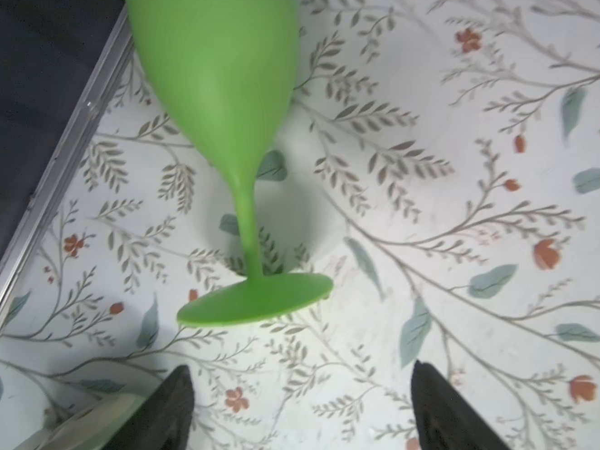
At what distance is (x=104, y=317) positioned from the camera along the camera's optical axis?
0.197 meters

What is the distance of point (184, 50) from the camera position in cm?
12.1

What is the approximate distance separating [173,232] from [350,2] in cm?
17.5

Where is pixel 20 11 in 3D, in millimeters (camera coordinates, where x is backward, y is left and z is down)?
(-178, 169, -121)

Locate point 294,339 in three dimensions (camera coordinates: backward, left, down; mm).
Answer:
(-190, 4, 65)

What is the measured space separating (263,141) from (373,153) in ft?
0.247

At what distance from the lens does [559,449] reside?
18.1 centimetres

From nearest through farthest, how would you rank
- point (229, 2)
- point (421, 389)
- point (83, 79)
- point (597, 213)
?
point (421, 389) → point (229, 2) → point (597, 213) → point (83, 79)

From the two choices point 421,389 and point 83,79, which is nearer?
point 421,389

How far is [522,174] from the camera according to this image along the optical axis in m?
0.179

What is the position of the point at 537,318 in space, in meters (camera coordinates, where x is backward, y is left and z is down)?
(-0.181, -0.139, 0.050)

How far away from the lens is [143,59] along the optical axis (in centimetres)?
13.1

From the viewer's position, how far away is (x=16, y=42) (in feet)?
0.602

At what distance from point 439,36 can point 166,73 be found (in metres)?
0.159

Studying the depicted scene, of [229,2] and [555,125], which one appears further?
[555,125]

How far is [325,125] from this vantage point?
18.6 cm

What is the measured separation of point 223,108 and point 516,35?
0.594ft

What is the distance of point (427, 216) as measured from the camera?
184 millimetres

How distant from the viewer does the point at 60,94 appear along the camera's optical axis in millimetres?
223

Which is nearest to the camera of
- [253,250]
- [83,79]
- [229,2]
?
[229,2]

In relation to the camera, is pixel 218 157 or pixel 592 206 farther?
pixel 592 206

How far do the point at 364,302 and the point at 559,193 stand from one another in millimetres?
130

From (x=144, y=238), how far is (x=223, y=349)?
82 mm
